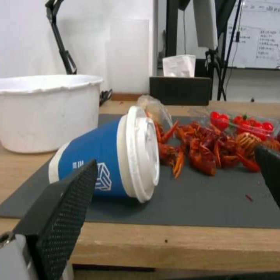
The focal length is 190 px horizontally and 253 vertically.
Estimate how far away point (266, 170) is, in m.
0.10
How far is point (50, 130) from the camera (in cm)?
33.3
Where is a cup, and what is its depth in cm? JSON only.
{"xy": [104, 163], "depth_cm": 20.4}
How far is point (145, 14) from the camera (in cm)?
72.8
